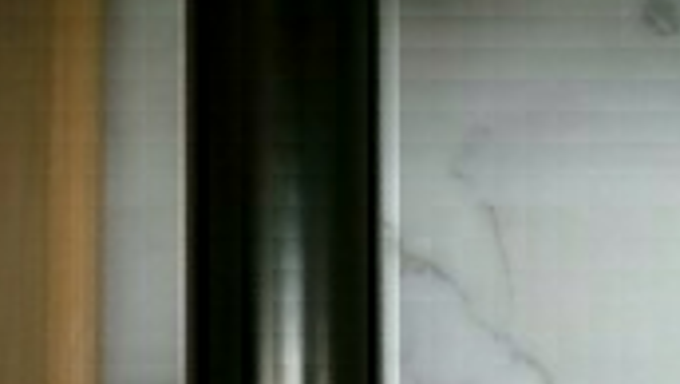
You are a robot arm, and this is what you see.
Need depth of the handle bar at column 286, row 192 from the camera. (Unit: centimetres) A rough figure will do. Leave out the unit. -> 12
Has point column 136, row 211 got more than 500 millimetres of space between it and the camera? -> no
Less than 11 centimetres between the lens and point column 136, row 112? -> no
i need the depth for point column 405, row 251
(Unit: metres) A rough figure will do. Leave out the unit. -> 0.21
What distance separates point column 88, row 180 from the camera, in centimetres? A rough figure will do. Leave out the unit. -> 21
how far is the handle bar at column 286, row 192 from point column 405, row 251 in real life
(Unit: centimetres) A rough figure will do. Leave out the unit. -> 9
